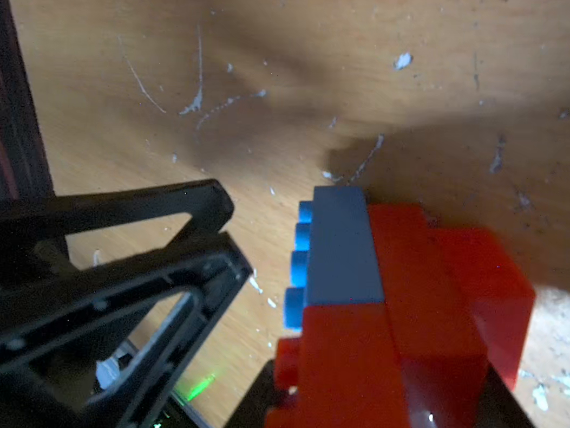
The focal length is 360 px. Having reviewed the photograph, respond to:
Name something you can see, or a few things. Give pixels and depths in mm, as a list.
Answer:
- red-and-blue partial heart (379,315): 82 mm

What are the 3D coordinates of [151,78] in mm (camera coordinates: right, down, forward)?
(-78, -77, 235)

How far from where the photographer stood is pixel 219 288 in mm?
111

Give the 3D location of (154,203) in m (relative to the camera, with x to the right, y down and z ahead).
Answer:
(-0.044, -0.004, 0.142)

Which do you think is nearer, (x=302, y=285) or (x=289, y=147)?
(x=302, y=285)

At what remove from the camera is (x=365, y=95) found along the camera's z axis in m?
0.125

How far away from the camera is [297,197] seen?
169 mm

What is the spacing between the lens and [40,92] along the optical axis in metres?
0.411

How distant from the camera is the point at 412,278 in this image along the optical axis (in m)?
0.091

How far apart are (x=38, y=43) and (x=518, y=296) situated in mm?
425

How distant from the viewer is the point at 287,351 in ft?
0.269

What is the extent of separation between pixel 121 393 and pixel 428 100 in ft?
0.380

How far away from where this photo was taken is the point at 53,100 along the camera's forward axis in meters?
0.389

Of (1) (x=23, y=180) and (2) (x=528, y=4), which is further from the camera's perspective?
(1) (x=23, y=180)

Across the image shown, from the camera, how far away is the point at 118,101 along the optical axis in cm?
27.8

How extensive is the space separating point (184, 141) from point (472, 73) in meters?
0.172

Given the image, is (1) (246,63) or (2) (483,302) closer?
(2) (483,302)

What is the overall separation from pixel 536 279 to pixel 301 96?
0.106m
